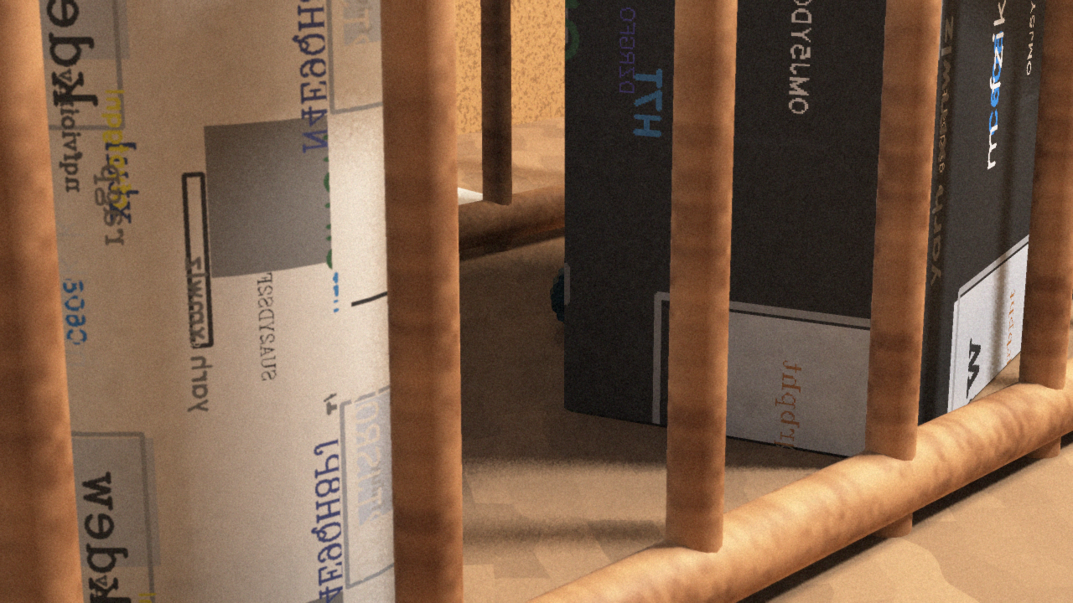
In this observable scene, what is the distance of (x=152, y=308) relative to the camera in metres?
0.184

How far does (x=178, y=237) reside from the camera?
0.183 metres

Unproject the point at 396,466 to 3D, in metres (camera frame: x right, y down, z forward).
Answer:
(-0.014, 0.017, 0.178)

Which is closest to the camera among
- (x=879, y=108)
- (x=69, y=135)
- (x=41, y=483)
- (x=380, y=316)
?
(x=41, y=483)

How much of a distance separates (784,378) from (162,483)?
0.405 ft

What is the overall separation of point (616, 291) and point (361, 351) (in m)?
0.101

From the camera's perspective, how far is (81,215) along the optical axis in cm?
18.1

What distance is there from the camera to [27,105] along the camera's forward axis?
13.5 cm

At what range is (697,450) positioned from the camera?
0.211 meters

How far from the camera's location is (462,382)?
32.1cm

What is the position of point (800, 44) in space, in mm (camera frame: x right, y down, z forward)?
(41, -40, 268)

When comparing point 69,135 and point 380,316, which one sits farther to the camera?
point 380,316

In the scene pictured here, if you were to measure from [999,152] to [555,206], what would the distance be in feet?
0.491

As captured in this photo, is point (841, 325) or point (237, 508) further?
point (841, 325)

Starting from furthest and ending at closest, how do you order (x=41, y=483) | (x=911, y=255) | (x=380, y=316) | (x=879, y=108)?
(x=879, y=108)
(x=911, y=255)
(x=380, y=316)
(x=41, y=483)

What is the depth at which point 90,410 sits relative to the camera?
187 millimetres

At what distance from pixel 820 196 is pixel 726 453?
4.5 centimetres

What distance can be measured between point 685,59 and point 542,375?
0.437 feet

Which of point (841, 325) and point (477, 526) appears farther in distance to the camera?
point (841, 325)

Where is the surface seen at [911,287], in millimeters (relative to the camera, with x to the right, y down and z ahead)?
(52, -2, 240)

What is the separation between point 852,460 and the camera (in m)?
0.244

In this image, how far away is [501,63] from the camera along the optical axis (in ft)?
1.353

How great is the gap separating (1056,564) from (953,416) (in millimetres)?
30
